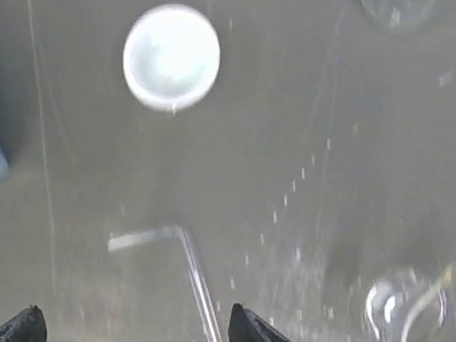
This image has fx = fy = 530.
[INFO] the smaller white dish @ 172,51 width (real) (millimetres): 45
